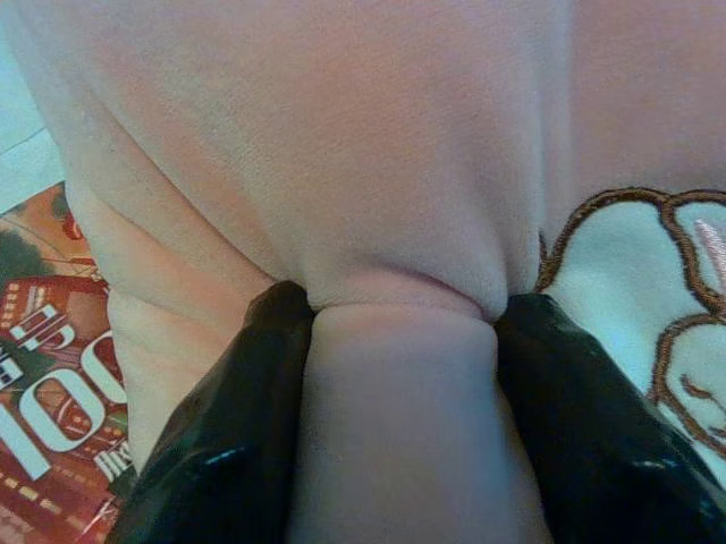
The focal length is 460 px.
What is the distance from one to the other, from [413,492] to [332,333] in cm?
2.7

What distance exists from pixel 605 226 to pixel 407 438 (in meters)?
0.060

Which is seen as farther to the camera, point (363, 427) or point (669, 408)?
point (669, 408)

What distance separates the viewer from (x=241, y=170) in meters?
0.076

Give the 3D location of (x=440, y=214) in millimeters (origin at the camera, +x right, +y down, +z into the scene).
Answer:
(12, -9, 73)

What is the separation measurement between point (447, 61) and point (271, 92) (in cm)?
2.6

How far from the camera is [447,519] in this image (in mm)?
62

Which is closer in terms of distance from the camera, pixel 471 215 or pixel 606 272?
pixel 471 215

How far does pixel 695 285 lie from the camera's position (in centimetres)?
8.9

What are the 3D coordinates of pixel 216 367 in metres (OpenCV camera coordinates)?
(-0.022, 0.014, 0.069)

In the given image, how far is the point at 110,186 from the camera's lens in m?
0.099

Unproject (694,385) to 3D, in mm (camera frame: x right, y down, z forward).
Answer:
(66, 22, 92)

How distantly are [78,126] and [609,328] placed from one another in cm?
11.6

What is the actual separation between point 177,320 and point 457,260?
7.3cm

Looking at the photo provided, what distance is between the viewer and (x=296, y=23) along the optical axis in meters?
0.064

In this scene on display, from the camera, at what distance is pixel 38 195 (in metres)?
0.166

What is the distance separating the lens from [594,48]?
0.075 meters

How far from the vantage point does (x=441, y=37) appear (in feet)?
0.211

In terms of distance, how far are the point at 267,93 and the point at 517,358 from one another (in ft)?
0.187

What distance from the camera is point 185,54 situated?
69mm
